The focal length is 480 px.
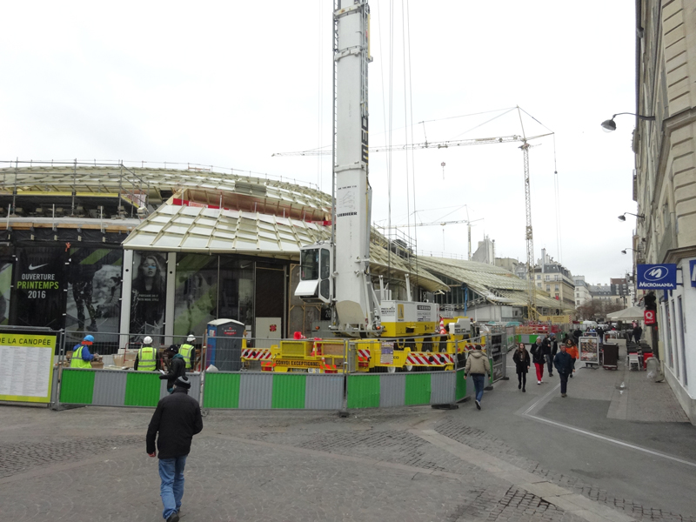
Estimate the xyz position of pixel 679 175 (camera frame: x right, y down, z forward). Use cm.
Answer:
(731, -189, 1068)

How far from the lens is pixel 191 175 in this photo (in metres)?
34.8

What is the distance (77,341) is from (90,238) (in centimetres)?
778

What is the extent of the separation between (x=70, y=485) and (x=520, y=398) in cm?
1133

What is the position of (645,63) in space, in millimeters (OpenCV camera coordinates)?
(11505, -7630, 18734)

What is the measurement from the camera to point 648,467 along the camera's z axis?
738 cm

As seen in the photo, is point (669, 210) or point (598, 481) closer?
point (598, 481)

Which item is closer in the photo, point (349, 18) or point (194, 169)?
point (349, 18)

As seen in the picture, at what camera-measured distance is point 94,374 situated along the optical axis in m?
11.6

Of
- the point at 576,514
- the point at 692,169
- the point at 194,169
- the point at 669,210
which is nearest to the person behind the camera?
the point at 576,514

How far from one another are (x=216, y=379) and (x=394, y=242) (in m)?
28.9

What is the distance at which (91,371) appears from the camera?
11664 mm

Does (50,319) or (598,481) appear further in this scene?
(50,319)

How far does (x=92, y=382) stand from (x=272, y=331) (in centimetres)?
1374

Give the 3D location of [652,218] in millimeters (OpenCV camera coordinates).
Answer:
(12192, -1687, 19344)

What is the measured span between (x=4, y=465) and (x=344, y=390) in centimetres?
655

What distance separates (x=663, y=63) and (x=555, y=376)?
11810mm

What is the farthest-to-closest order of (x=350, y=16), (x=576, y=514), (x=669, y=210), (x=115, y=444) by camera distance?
(x=350, y=16) > (x=669, y=210) > (x=115, y=444) > (x=576, y=514)

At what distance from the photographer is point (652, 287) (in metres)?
11.1

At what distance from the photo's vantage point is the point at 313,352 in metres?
13.8

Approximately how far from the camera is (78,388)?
38.2 feet

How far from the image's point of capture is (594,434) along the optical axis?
31.1 ft

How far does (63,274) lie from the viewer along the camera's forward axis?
22781 mm
